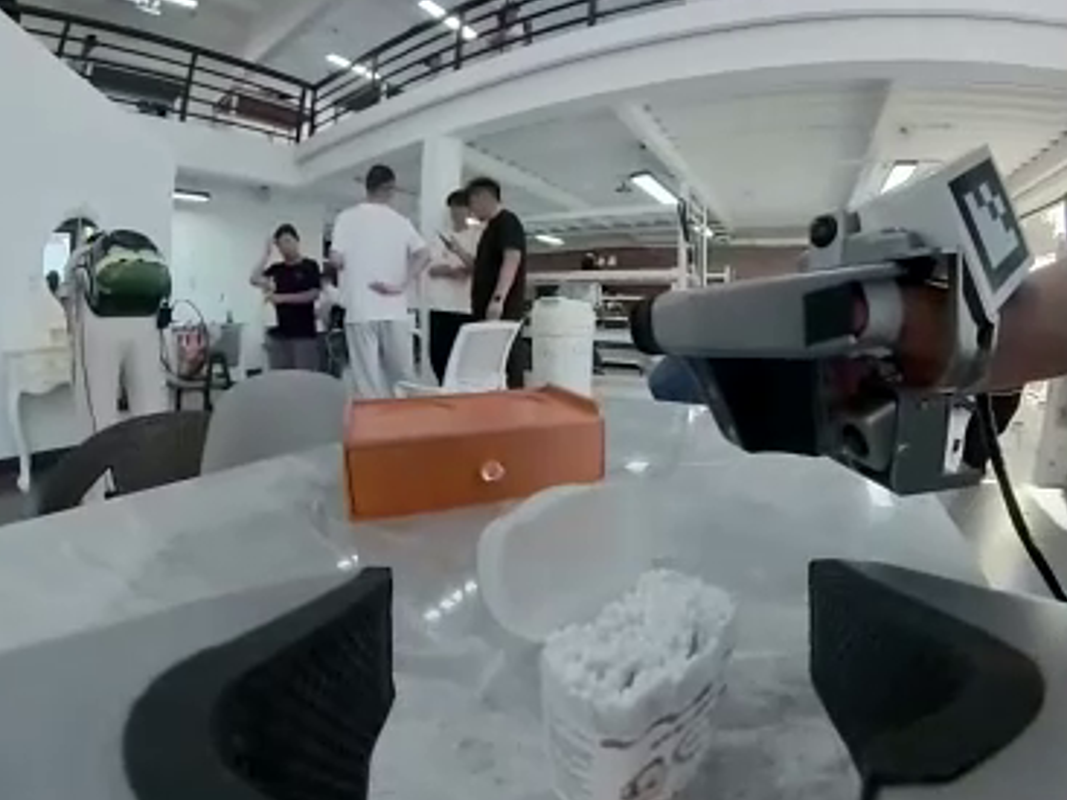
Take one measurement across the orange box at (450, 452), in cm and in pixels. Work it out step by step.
Real span ≈ 23.2 cm
Opposite edges: (347, 462), (602, 439)
Apparent span = √((602 − 347)² + (462 − 439)²) = 256 px
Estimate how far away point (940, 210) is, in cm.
15.5
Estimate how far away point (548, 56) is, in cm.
267.3
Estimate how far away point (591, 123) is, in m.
3.730
